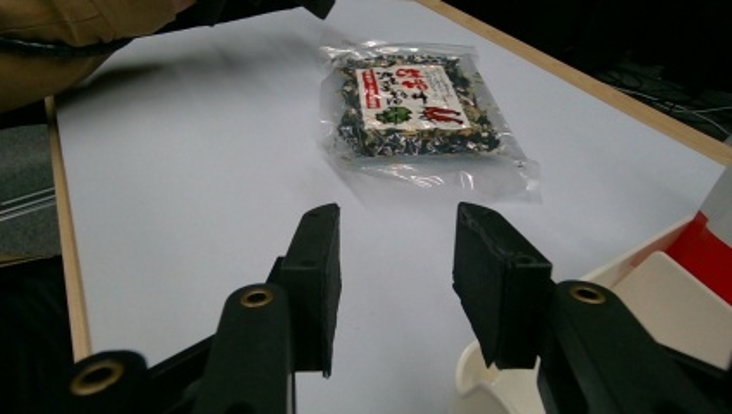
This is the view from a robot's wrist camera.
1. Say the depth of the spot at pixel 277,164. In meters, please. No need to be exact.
0.33
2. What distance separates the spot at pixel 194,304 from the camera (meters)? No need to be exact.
0.24
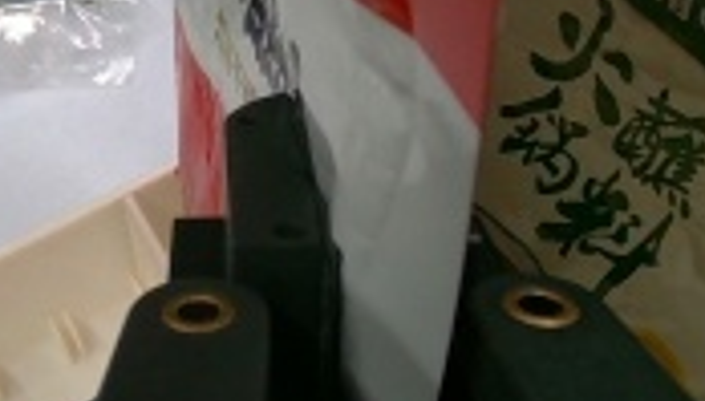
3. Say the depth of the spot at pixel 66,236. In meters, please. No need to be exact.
0.22
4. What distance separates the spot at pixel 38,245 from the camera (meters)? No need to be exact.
0.21
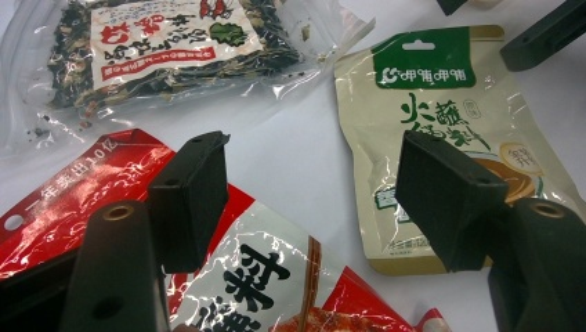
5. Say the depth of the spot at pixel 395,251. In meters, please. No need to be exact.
0.14
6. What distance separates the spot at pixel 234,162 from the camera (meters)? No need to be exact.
0.18
